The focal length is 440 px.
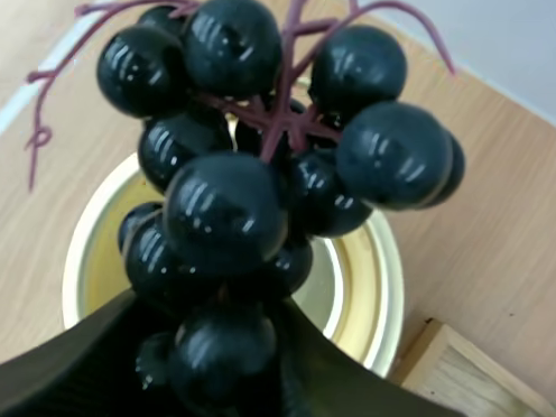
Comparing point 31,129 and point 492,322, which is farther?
point 31,129

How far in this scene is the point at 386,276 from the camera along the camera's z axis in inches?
8.09

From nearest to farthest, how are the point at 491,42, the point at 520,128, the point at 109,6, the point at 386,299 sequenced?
the point at 386,299, the point at 491,42, the point at 520,128, the point at 109,6

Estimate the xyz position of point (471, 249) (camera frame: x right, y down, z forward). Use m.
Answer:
(0.120, 0.025, 0.277)

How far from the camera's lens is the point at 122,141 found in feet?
0.99

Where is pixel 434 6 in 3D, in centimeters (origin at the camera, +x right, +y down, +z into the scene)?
(9.5, -12.3, 26.1)

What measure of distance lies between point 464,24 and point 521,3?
0.04m

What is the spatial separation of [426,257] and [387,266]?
8.4cm

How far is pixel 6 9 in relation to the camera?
0.32 meters

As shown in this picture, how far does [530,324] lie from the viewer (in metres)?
0.27

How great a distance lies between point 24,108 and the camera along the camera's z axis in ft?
1.02

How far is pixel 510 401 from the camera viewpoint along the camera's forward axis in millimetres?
254

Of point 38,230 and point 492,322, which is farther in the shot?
point 38,230

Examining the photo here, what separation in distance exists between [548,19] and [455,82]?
0.08m

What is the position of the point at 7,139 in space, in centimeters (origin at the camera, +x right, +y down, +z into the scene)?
(-20.0, -5.1, 30.7)

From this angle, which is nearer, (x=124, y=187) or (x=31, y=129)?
(x=124, y=187)

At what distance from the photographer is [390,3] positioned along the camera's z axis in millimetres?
268

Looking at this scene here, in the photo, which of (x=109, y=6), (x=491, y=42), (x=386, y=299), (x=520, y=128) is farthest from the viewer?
(x=109, y=6)

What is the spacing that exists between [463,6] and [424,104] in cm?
6.6

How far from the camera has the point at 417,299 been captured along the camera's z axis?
0.899ft

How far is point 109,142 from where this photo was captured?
30.2 cm

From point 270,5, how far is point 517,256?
0.24m

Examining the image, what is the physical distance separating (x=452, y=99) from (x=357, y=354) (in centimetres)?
18.4
